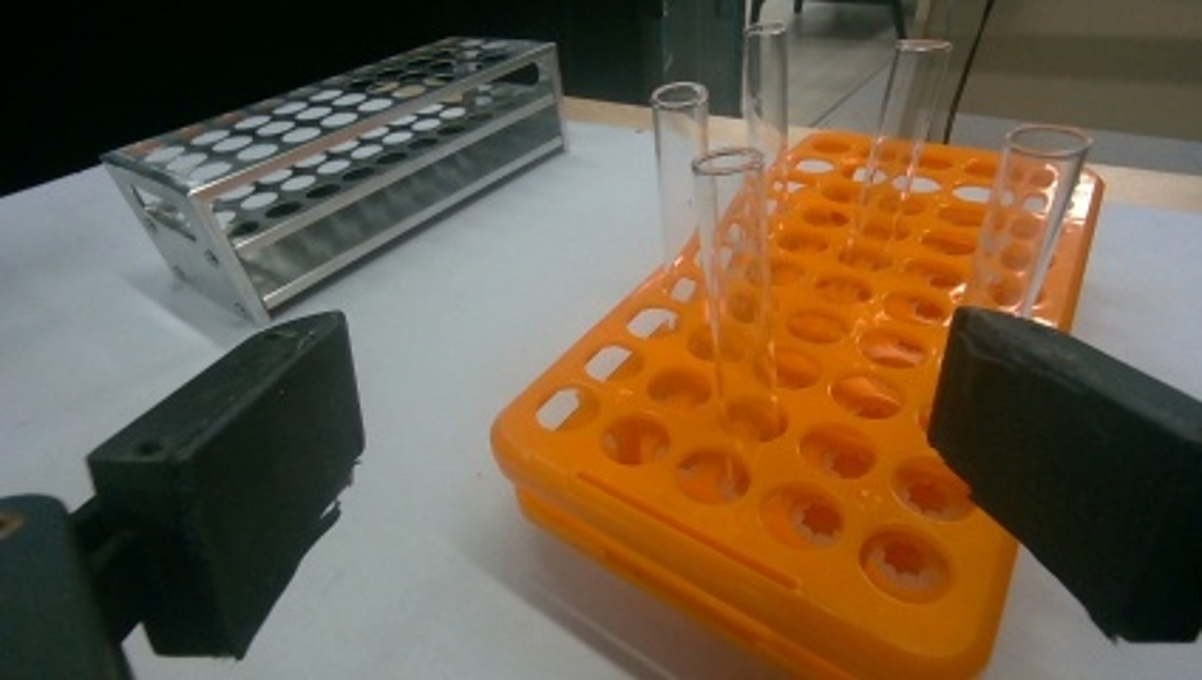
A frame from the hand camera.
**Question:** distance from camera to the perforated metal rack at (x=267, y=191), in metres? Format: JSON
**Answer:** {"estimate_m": 0.311}

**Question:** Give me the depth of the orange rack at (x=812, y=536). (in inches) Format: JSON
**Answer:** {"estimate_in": 5.4}

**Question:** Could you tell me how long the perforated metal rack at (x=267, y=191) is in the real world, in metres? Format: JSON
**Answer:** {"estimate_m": 0.254}

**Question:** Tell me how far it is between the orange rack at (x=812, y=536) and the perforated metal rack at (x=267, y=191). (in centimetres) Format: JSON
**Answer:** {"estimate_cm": 30.2}

